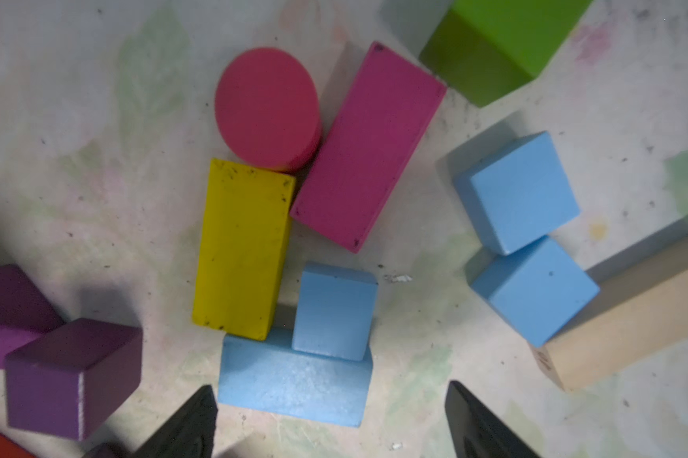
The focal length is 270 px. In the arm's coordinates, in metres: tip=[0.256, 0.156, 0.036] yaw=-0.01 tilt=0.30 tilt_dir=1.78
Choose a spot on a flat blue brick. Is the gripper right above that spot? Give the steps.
Flat blue brick: pixel (294, 377)
Spot straight below the gripper: (328, 376)
Gap right in the picture ≈ -0.014 m
Gap up in the picture ≈ -0.001 m
Picture right, in the arm's axes = (cos(yaw), sin(yaw)) = (cos(-0.01), sin(-0.01)) = (1.000, -0.010)
Picture up, in the arm's axes = (-sin(yaw), cos(yaw)) = (0.010, 1.000)
Move = gap right × picture right + gap up × picture up = -0.014 × (1.000, -0.010) + (-0.001) × (0.010, 1.000) = (-0.014, -0.001) m
Target = tip + move = (0.256, 0.156) + (-0.014, -0.001) = (0.242, 0.155) m
Distance to move = √((-0.014)² + (-0.001)²) = 0.014 m
Lined up (within 0.02 m)? 0.014 < 0.02, so yes
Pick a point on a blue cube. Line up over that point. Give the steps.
Blue cube: pixel (334, 312)
Spot straight below the gripper: (328, 376)
Gap right in the picture ≈ 0.002 m
Gap up in the picture ≈ 0.024 m
Picture right, in the arm's axes = (cos(yaw), sin(yaw)) = (cos(-0.01), sin(-0.01)) = (1.000, -0.010)
Picture up, in the arm's axes = (-sin(yaw), cos(yaw)) = (0.010, 1.000)
Move = gap right × picture right + gap up × picture up = 0.002 × (1.000, -0.010) + 0.024 × (0.010, 1.000) = (0.002, 0.024) m
Target = tip + move = (0.256, 0.156) + (0.002, 0.024) = (0.258, 0.180) m
Distance to move = √(0.002² + 0.024²) = 0.024 m
Lined up before moving (within 0.02 m)? 0.024 ≥ 0.02, so no
